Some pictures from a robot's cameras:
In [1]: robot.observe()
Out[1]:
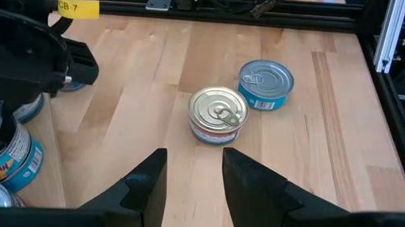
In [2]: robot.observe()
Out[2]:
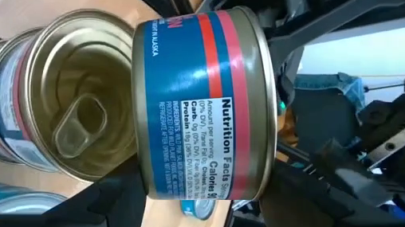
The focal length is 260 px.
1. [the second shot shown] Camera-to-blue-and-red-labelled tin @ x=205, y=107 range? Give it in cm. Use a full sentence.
From the look of it, the blue-and-red-labelled tin @ x=205, y=107 is 7.9 centimetres from the camera.
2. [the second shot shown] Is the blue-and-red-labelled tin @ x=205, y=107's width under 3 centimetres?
No
